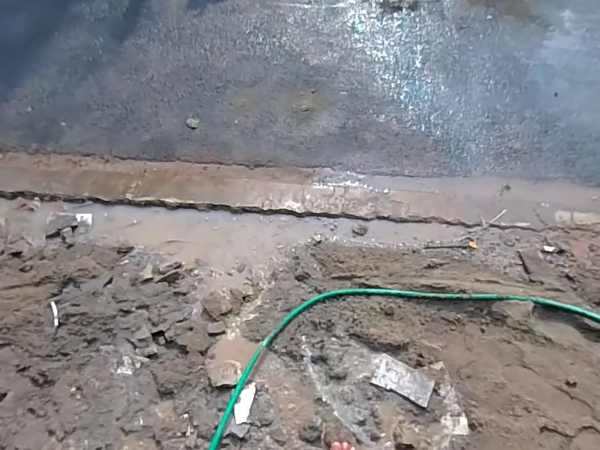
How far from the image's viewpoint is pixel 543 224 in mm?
1716

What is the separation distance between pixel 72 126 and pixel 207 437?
5.474 feet

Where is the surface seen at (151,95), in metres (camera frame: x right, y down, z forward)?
(-0.795, -0.694, 2.115)

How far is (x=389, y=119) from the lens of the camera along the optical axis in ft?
6.63

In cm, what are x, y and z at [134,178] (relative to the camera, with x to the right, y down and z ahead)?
(-78.1, -22.1, 185.9)

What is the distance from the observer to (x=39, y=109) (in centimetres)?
209.3

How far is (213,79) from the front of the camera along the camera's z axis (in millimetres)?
2196

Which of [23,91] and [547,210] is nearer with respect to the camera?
[547,210]

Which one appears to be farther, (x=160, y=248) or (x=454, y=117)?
(x=454, y=117)

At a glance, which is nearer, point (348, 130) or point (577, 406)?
point (577, 406)

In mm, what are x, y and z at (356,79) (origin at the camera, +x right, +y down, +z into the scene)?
(310, -804, 2178)

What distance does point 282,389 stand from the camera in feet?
4.43

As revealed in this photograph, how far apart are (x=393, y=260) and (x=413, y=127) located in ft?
2.51

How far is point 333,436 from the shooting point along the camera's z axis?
124.5cm

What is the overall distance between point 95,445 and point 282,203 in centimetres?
110.9

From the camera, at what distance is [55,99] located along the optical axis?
2.12 metres

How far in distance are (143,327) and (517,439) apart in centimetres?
130.7

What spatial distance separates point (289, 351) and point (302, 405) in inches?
7.08

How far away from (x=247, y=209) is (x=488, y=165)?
1.15m

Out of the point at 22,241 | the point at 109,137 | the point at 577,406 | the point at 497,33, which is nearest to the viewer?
the point at 577,406

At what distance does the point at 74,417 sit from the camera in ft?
4.23

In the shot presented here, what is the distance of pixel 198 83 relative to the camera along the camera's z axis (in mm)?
2185

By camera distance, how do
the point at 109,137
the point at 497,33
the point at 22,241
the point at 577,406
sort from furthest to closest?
the point at 497,33 → the point at 109,137 → the point at 22,241 → the point at 577,406
